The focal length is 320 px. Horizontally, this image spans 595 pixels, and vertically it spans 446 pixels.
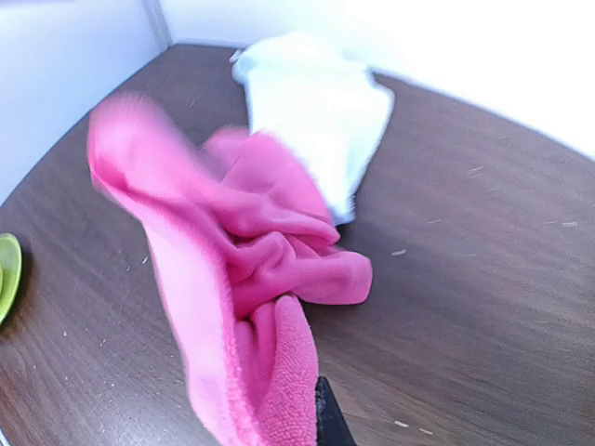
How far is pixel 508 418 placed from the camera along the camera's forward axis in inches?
7.42

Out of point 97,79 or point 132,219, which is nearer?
point 132,219

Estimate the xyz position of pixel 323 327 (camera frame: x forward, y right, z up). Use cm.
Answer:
(25.2, 1.8, -8.8)

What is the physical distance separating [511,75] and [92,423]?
630 millimetres

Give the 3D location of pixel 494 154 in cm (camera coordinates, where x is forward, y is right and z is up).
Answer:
(34.5, 24.4, 8.4)

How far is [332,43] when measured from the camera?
45.0 centimetres

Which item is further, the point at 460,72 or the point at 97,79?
the point at 97,79

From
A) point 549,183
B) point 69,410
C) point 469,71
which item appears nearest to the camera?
point 69,410

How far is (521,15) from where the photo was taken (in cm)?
26.5

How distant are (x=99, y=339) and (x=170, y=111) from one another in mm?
343

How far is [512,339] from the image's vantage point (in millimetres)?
226

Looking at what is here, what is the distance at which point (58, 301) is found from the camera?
276mm

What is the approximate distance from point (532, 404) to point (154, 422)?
32.6cm

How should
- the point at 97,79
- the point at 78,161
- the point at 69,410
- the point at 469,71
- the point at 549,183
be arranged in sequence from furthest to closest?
the point at 97,79
the point at 78,161
the point at 469,71
the point at 549,183
the point at 69,410

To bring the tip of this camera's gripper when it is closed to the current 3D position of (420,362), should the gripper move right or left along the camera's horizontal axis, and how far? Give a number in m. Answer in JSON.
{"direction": "right", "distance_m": 0.095}

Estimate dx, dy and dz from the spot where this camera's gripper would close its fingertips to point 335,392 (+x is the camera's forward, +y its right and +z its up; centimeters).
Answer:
(12.9, 2.4, -8.0)

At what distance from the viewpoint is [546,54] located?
0.919ft

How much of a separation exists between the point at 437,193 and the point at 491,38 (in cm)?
23.3

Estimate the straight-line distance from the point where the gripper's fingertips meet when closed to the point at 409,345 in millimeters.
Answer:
176

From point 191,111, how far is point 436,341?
429 millimetres

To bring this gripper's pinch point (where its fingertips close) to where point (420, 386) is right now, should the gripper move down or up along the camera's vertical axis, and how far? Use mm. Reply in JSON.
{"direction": "down", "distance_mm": 78}

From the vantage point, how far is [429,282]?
265mm

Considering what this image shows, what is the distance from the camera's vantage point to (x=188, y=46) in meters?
0.57

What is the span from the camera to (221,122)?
408mm

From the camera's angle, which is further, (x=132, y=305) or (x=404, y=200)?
(x=404, y=200)

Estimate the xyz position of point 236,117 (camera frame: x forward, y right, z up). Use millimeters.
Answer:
(412, -90, 142)

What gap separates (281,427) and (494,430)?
0.24m
